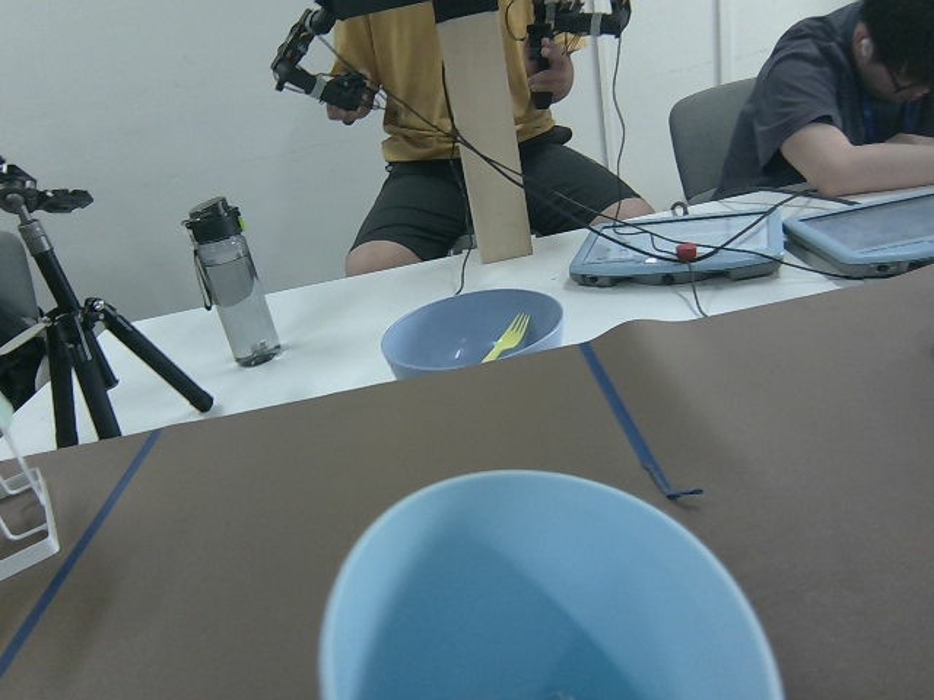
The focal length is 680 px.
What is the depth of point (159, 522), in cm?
49.0
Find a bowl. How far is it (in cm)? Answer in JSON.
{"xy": [448, 334], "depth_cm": 79.0}
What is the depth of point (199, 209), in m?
0.906
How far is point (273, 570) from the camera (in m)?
0.422
